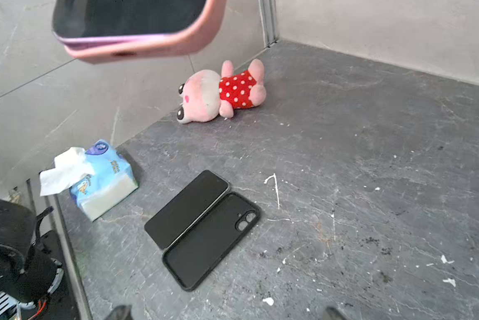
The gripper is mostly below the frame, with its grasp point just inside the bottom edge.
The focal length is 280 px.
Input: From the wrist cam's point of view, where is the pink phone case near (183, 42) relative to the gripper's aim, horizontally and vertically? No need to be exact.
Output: 0.02 metres left; 0.08 metres up
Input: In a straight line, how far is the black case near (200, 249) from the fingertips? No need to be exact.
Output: 0.32 metres
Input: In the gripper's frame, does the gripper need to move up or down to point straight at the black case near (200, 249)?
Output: down
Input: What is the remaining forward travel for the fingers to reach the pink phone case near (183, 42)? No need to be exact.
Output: 0.04 metres
